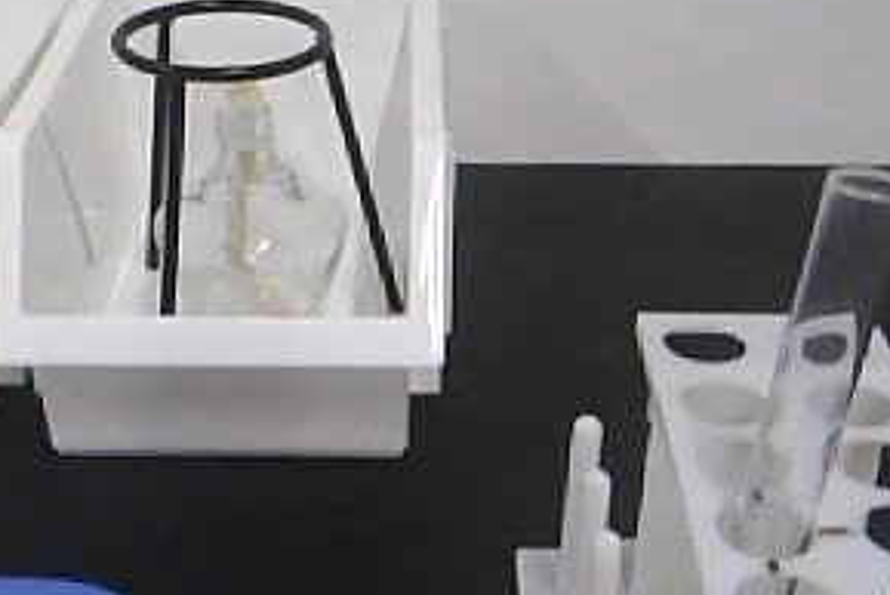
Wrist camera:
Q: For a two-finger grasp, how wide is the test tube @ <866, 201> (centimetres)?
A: 1.7 centimetres
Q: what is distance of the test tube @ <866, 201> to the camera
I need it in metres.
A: 0.315 metres
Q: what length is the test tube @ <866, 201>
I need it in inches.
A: 3.6 inches
